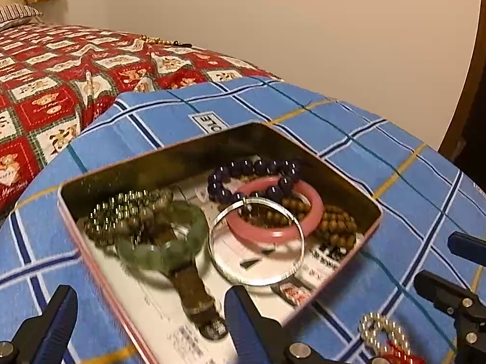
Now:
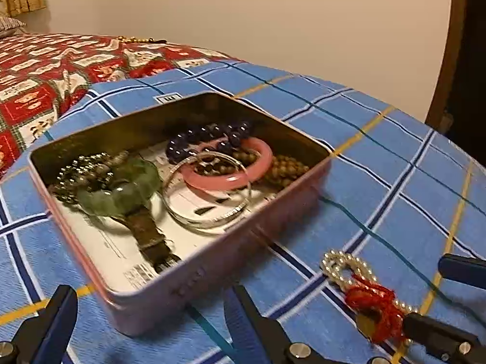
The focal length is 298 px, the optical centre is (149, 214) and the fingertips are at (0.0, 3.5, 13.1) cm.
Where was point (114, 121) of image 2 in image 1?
[156, 152]
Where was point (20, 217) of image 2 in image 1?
[44, 255]
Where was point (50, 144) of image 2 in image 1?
[85, 177]
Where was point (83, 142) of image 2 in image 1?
[121, 175]
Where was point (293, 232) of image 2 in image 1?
[337, 292]
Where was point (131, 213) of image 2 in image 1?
[177, 270]
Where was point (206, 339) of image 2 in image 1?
out of view
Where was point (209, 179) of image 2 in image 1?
[257, 229]
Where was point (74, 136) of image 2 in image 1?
[112, 169]
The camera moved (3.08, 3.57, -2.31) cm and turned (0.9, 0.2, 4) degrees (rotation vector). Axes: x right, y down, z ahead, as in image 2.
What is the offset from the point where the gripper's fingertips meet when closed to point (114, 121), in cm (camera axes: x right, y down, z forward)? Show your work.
In image 1: (156, 152)
Lens distortion: small
Corrected for the turn = (156, 152) rotated by (-0.9, -0.2, -4) degrees = (151, 157)
Shift in x = 151 - 114 = 37 px
Pixels from centre = 151 - 149 = 2 px
Depth = (focal length · move right - pixels from centre · move ahead) / shift = (298 · 3.08 - 2 · (-2.31)) / 37 = (917.84 - (-4.62)) / 37 = 922.46 / 37 = 24.9 cm
Right of the camera ≈ -3.0 cm
Down from the camera ≈ -8.1 cm
From the fingertips = (right, down, depth) - fingertips = (-3.0, -8.1, 24.9) - (0.0, 3.5, 13.1) = (-3.0, -11.6, 11.8) cm
Between the fingers? no
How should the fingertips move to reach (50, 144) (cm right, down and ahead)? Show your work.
In image 1: (85, 177)
Lens distortion: too large to triangulate
Depth by eye ≈ 21.7 cm
Right of the camera ≈ -7.6 cm
Down from the camera ≈ -5.4 cm
From the fingertips = (right, down, depth) - fingertips = (-7.6, -5.4, 21.7) - (0.0, 3.5, 13.1) = (-7.6, -8.9, 8.6) cm
Between the fingers? no
